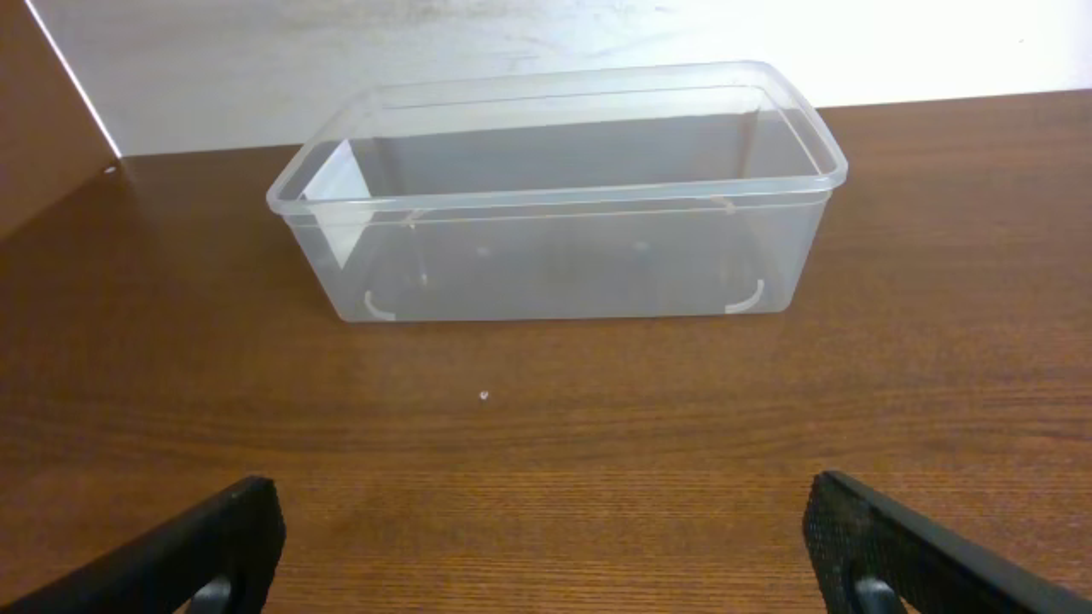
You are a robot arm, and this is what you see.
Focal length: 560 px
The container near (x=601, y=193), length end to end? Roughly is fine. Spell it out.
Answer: Thirty centimetres.
